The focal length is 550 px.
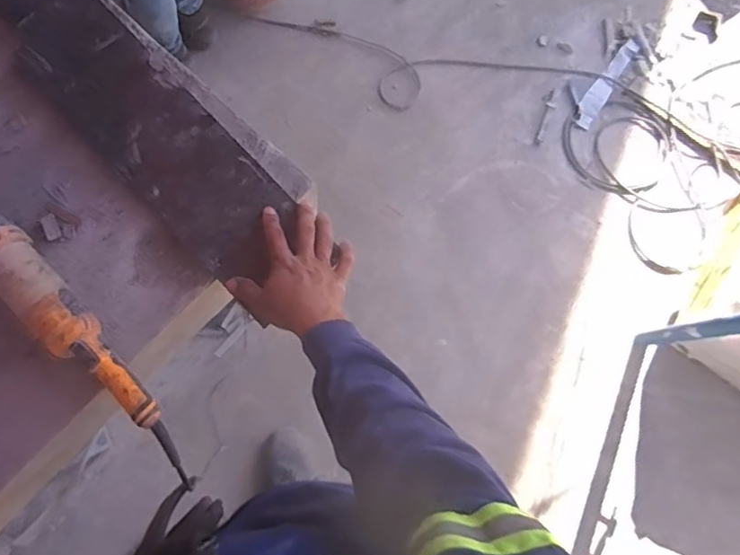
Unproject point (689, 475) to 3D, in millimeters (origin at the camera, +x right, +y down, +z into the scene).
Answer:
(761, 472, 1511)

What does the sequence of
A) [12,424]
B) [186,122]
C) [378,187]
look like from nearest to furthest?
[12,424] → [186,122] → [378,187]

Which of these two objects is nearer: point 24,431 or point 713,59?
point 24,431

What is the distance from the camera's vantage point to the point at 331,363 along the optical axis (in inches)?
21.48

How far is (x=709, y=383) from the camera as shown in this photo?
151.9 centimetres

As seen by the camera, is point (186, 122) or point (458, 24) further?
point (458, 24)

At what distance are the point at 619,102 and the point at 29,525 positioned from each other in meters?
1.995

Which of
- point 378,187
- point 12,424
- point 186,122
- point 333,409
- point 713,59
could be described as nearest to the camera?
point 333,409

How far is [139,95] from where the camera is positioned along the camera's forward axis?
2.366ft

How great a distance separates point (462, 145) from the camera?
165.4cm

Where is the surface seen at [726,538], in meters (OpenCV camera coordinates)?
(0.796, 0.584, 1.441)

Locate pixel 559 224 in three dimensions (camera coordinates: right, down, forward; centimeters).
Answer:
(52.8, -16.1, 164.1)

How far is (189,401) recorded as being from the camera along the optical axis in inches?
53.44

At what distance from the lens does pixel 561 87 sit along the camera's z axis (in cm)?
173.4

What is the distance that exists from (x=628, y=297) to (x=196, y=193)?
130.6 cm

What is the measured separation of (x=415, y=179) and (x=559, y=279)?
0.484 metres

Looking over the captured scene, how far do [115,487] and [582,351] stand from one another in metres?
1.245

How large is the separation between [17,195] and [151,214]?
196 millimetres

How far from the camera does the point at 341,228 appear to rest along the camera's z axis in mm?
1533

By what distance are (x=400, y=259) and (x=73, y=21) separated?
1.020m

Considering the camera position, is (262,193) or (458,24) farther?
(458,24)

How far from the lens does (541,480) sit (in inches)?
58.02

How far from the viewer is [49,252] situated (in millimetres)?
676
